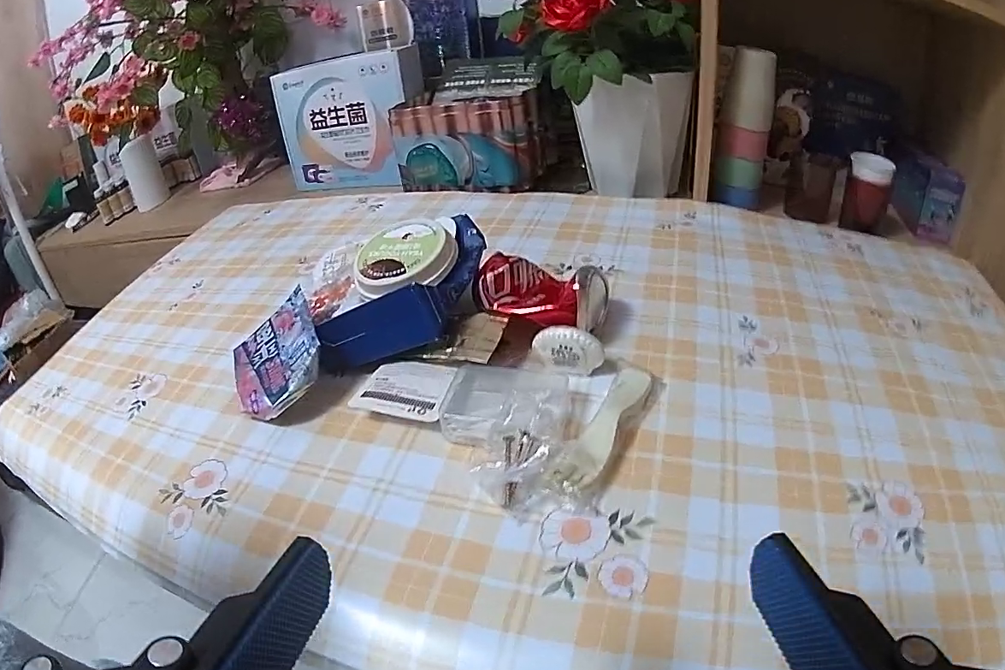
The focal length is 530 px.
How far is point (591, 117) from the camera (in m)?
0.609
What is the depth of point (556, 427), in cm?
34.5
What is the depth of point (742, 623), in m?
0.241
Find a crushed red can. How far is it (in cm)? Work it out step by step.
Location: (510, 286)
Endpoints: (477, 283), (607, 302)
Span in the image = sqrt((607 - 477)^2 + (302 - 283)^2) = 131 px
True span ≈ 10.2 cm
Distance from the camera = focal length * true span / span in the image = 530 * 10.2 / 131 = 41.3 cm
